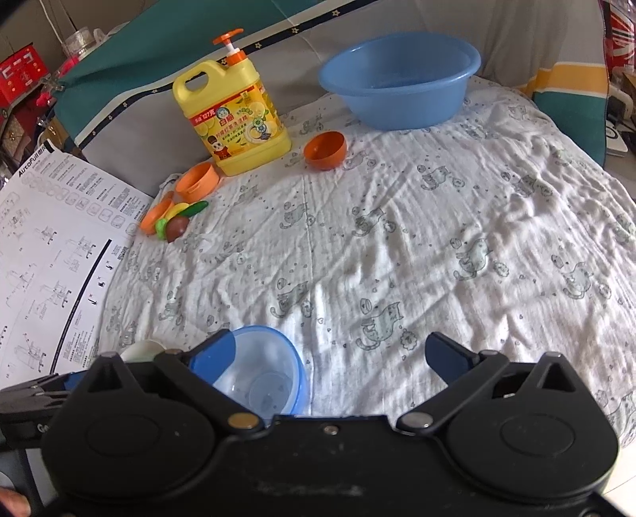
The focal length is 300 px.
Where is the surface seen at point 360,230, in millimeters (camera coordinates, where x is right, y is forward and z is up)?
(36, 336, 38)

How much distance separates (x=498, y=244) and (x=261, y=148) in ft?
1.381

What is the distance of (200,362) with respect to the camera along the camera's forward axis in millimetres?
100

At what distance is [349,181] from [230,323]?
241mm

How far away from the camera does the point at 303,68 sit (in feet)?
1.729

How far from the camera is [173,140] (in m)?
0.624

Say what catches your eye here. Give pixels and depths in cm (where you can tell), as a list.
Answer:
- large blue basin (398, 80): 51.4 cm
- small orange bowl (325, 150)
- yellow detergent jug (235, 119): 45.1 cm
- orange cup (198, 182)
- printed instruction sheet (52, 247)
- orange dish (157, 215)

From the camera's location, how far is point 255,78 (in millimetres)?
414

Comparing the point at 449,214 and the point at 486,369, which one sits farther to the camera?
the point at 449,214

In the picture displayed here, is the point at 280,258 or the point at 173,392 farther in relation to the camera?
the point at 280,258

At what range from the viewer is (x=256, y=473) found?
0.136 feet

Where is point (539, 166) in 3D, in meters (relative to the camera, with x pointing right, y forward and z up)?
(0.263, 0.286, 0.120)

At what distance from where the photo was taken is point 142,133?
604 mm

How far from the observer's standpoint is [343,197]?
1.250ft

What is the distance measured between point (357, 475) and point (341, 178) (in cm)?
39.6

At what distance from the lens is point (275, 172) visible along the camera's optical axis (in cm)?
47.9

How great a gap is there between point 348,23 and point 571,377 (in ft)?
2.094

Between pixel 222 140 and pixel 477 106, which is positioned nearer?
pixel 477 106
